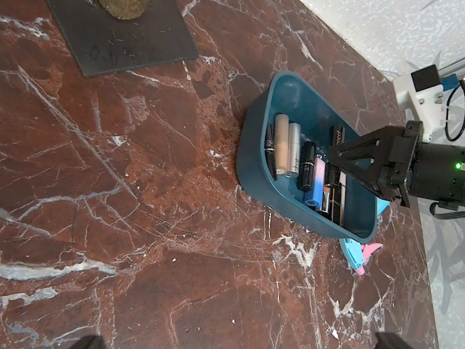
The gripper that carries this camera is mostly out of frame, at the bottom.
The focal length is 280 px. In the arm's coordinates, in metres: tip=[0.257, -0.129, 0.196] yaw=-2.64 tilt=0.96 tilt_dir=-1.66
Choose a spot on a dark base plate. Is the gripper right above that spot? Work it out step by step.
Dark base plate: pixel (113, 45)
Spot straight below the gripper: (102, 307)
Error right in the image ≈ -0.022 m (measured parallel to the ground, though from here the point appears right of the landing spot)
Error up in the image ≈ 0.234 m
Image right, in the arm's axes = (cos(yaw), sin(yaw)) = (cos(-2.64), sin(-2.64)) = (-0.877, -0.481)
Image up, in the arm's axes = (-sin(yaw), cos(yaw)) = (0.481, -0.877)
Move = error right × image right + error up × image up = -0.022 × (-0.877, -0.481) + 0.234 × (0.481, -0.877) = (0.132, -0.195) m
New position = tip + move = (0.257, -0.129) + (0.132, -0.195) = (0.389, -0.324) m
Distance to move = √(0.132² + (-0.195)²) = 0.235 m
Lined up (within 0.02 m)? 0.235 ≥ 0.02, so no
